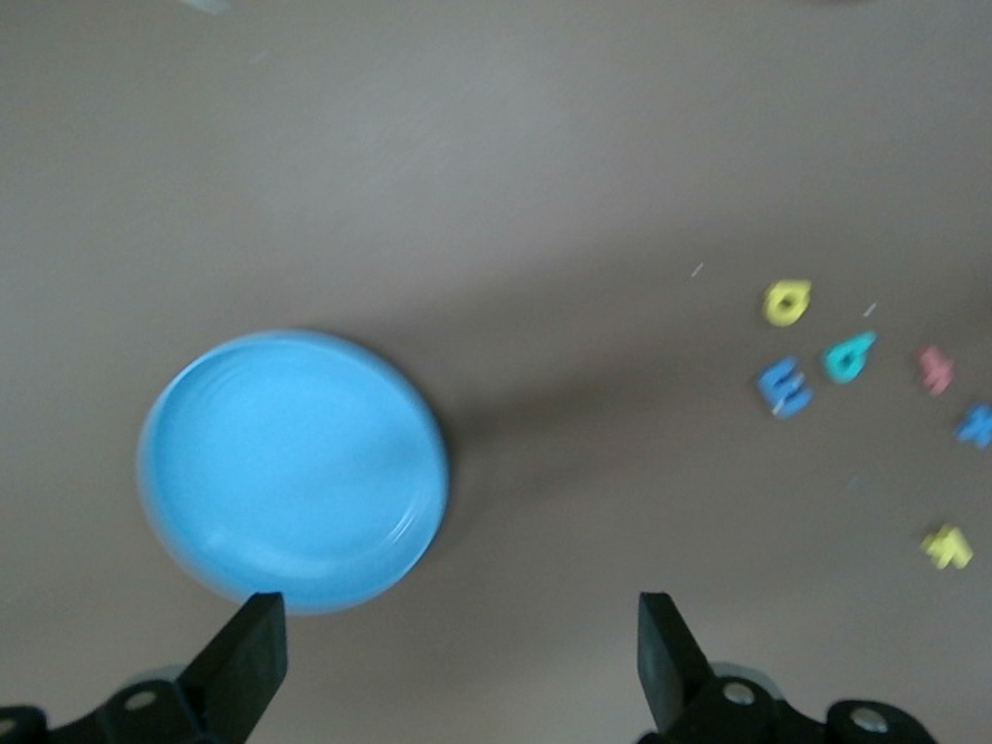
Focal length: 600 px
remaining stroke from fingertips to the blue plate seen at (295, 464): 24.6 cm
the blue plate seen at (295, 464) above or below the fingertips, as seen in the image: above
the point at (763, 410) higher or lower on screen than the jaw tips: higher
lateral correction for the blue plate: 13.1 cm left
